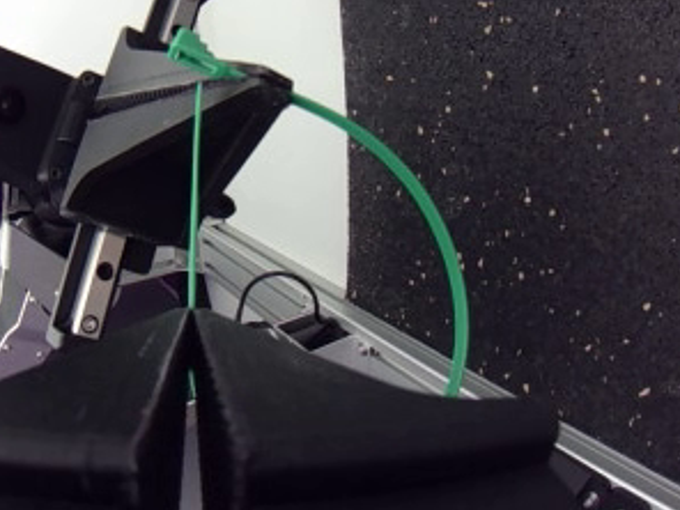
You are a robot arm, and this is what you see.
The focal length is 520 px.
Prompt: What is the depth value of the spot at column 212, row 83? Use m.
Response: 0.121 meters.

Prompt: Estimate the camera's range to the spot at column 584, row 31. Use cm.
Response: 28.2 centimeters.

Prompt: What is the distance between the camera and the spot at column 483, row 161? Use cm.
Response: 38.0 centimeters.

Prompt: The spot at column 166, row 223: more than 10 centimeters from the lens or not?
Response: Yes.

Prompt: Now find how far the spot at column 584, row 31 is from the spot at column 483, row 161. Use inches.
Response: 5.0 inches.

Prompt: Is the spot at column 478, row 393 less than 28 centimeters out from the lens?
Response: No.

